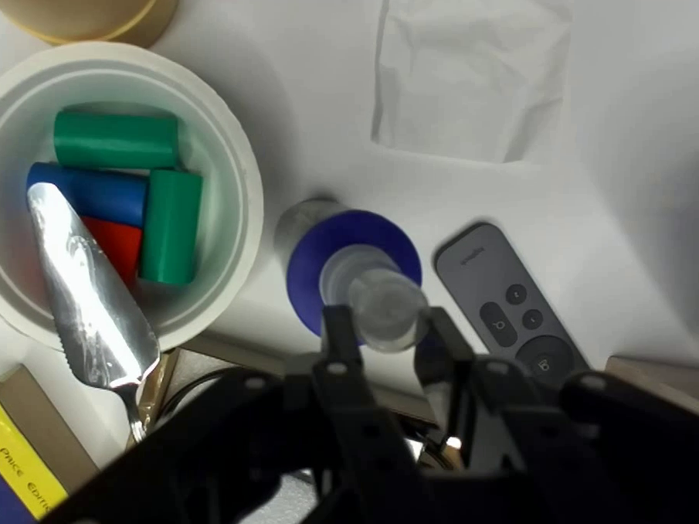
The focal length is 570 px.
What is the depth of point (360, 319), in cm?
16.2
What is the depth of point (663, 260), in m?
0.35
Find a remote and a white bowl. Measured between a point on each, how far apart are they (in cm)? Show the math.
Remote: at (485, 277), depth ≈ 34.7 cm
White bowl: at (110, 78), depth ≈ 28.1 cm
Gap across the image ≈ 23.2 cm
Depth gap = 34.7 - 28.1 = 6.6 cm
Distance = sqrt(gap across the image^2 + depth gap^2) = sqrt(23.2^2 + 6.6^2) = 24.1 cm
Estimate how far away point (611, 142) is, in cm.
34.0
